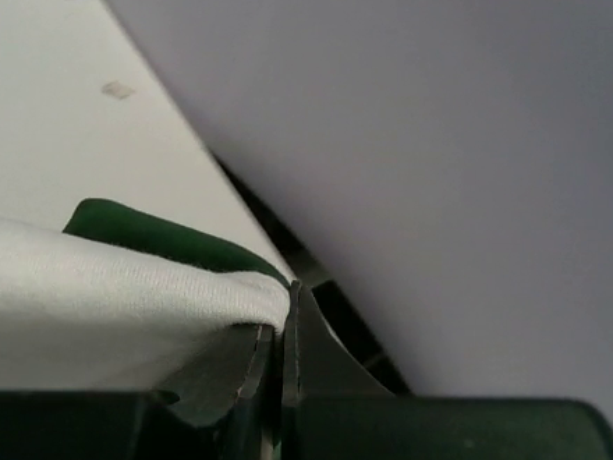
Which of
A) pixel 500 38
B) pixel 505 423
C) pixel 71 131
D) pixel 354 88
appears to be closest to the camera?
pixel 505 423

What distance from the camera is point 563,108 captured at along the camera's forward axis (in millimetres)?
336

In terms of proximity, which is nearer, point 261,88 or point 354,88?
point 354,88

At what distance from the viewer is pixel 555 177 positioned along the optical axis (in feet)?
1.167

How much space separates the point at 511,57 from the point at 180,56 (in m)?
0.400

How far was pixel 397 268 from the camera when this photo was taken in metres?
0.502

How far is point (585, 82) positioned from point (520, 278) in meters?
0.147

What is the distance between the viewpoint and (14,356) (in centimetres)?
12.0

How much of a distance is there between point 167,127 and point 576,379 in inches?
18.35

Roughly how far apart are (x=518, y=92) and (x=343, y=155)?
0.184 m

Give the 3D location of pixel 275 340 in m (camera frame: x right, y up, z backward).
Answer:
(-0.006, -0.021, -0.105)

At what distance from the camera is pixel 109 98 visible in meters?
0.597

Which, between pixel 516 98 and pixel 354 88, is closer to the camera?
pixel 516 98

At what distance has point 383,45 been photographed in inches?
16.82

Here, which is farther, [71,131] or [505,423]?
[71,131]

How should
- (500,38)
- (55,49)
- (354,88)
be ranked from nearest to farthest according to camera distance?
(500,38), (354,88), (55,49)

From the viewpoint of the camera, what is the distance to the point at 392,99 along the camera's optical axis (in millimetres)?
438

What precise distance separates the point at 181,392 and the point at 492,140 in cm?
34.9

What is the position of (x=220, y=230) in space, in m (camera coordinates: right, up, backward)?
(-0.087, -0.001, -0.556)

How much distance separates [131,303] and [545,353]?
1.210 feet

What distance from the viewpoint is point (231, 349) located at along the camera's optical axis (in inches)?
3.84

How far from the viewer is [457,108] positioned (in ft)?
1.297

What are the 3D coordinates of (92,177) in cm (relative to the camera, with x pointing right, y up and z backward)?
(-20.9, 5.1, -53.3)
